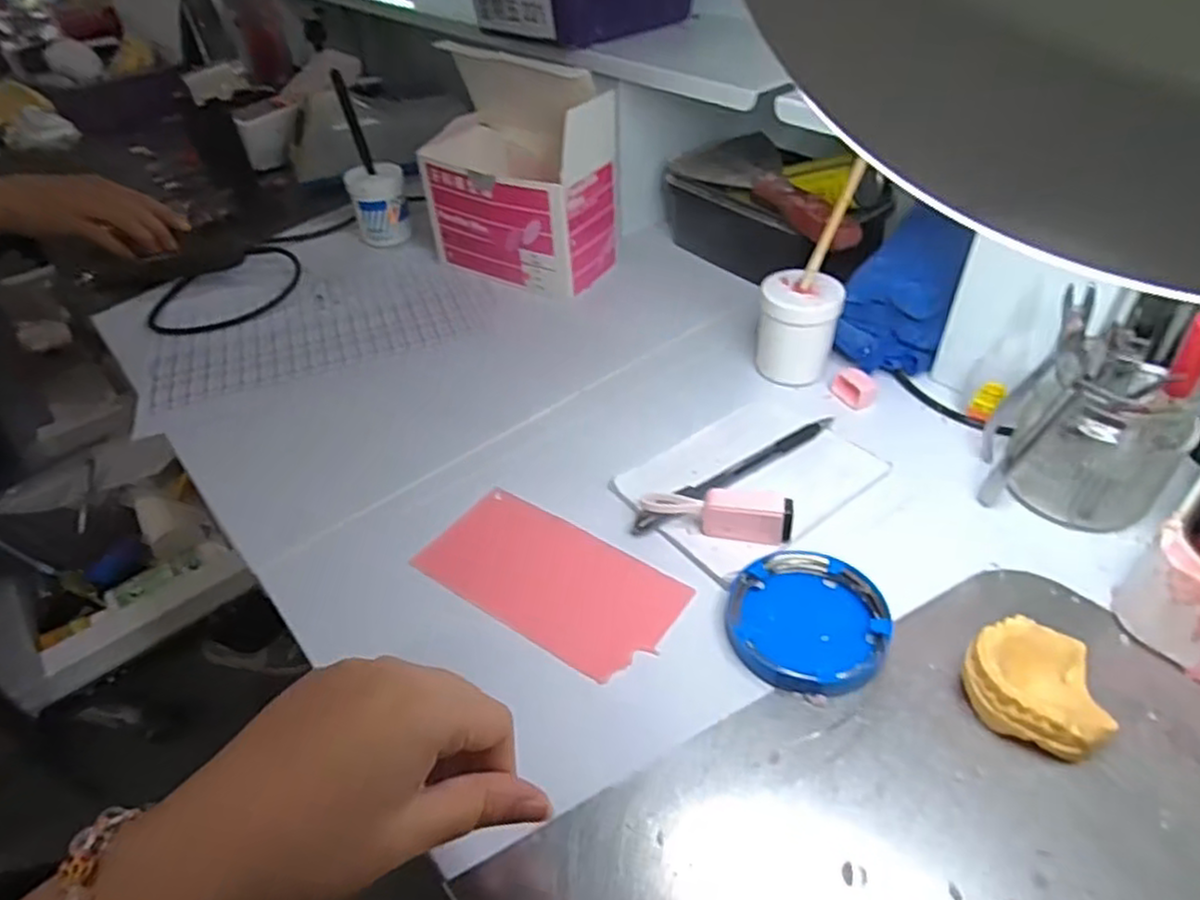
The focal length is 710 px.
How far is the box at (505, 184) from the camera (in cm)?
61.8
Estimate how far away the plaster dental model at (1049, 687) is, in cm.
32.2
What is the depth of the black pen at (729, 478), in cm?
44.2
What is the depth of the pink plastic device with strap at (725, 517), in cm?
40.5
